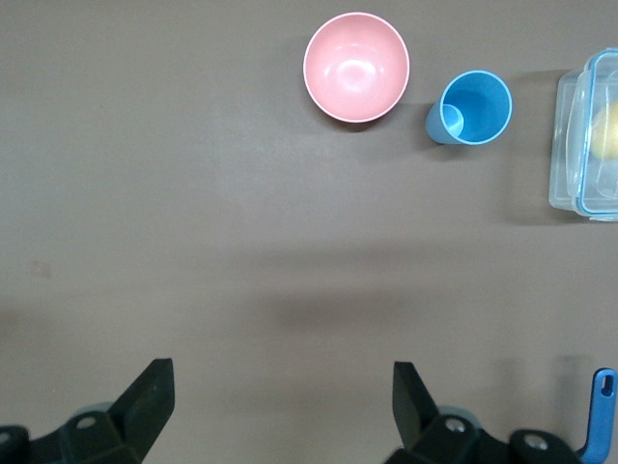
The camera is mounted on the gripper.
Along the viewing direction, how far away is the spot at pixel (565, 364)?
The camera is separated from the spot at pixel (565, 364) by 56.9 cm.
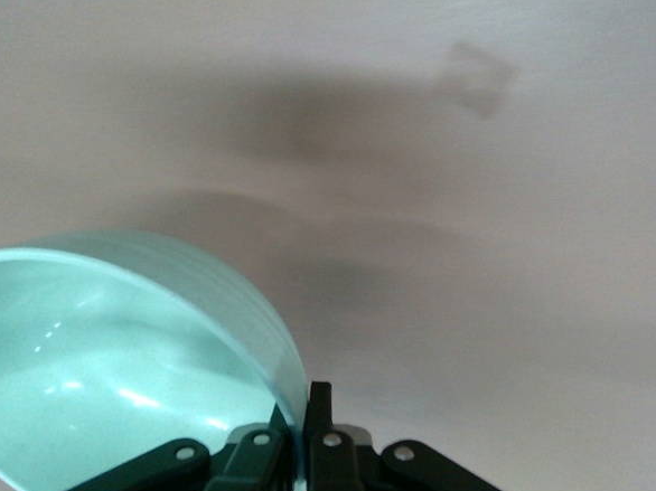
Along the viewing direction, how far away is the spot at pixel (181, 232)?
The camera is separated from the spot at pixel (181, 232) by 23.9 cm.
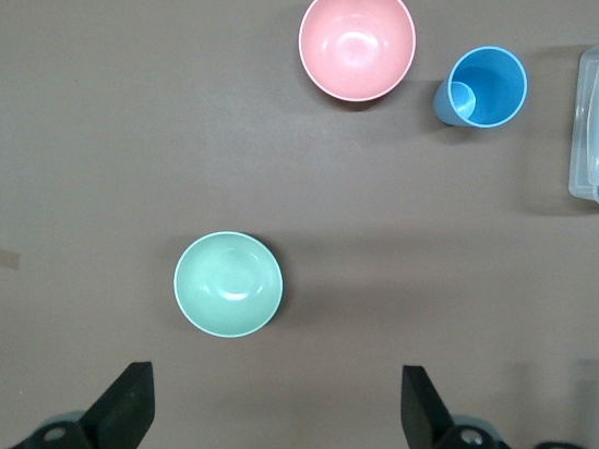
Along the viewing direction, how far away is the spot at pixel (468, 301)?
The camera is separated from the spot at pixel (468, 301) by 56.8 cm.
